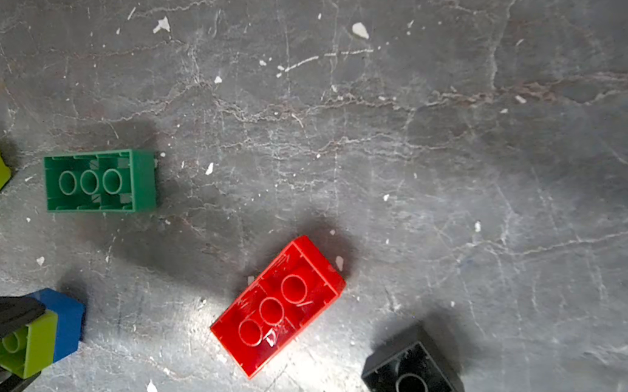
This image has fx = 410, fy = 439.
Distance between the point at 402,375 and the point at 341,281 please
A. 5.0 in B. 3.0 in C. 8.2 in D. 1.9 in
D.
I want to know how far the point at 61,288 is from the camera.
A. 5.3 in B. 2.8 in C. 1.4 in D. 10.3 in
D.
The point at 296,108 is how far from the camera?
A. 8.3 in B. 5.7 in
A.
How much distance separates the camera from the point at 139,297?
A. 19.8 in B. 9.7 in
B.
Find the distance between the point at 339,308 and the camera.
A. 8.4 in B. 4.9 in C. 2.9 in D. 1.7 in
A.
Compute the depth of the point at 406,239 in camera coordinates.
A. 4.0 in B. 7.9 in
B.
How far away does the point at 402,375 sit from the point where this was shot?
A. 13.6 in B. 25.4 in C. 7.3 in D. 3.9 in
C.
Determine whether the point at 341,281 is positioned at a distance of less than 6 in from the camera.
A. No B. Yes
A.
